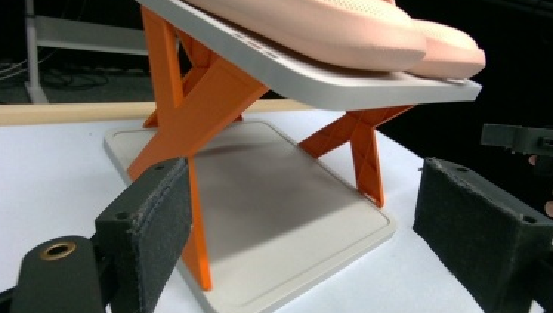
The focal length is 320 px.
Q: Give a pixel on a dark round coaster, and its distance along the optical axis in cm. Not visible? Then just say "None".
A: None
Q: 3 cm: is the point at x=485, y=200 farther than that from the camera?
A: yes
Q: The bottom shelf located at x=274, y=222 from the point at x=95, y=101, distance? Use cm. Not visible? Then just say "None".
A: 181.6 cm
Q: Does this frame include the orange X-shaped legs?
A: yes
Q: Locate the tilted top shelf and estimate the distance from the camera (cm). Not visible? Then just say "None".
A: x=318, y=81, 13.2 cm
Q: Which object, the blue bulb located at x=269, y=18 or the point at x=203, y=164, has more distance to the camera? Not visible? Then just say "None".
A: None
